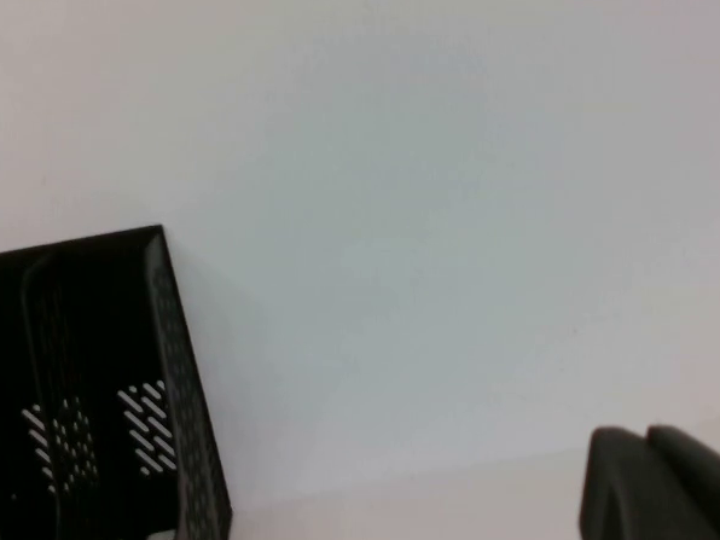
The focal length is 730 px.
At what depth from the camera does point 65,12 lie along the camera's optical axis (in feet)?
1.814

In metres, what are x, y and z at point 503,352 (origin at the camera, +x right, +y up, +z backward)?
(0.128, -0.073, -0.655)

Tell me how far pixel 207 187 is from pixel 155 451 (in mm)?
240

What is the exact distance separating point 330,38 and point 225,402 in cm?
32.2

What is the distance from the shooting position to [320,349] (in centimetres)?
64.1

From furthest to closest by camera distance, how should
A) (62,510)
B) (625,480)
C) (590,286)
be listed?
(590,286), (62,510), (625,480)

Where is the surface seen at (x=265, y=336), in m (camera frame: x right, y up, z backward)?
(-0.082, -0.058, -0.634)

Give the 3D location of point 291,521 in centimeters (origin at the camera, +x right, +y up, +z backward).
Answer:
(-6.1, -22.4, -65.0)

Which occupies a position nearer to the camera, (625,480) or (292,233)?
(625,480)

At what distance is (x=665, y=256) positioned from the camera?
641mm

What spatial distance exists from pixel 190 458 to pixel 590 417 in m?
0.364

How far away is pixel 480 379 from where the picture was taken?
0.661m

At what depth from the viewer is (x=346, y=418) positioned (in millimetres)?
663

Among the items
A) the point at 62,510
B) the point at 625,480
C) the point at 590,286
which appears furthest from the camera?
the point at 590,286

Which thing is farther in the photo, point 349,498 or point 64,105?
point 349,498

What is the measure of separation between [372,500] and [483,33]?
410 mm

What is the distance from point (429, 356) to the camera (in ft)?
2.135

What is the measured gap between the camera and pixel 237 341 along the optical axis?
0.633 meters

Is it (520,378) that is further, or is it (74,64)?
(520,378)

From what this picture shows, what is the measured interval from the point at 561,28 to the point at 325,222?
0.239 meters

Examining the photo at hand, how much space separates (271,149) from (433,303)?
0.626 ft

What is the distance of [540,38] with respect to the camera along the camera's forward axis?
58.2 centimetres

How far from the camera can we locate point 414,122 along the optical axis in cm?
59.2
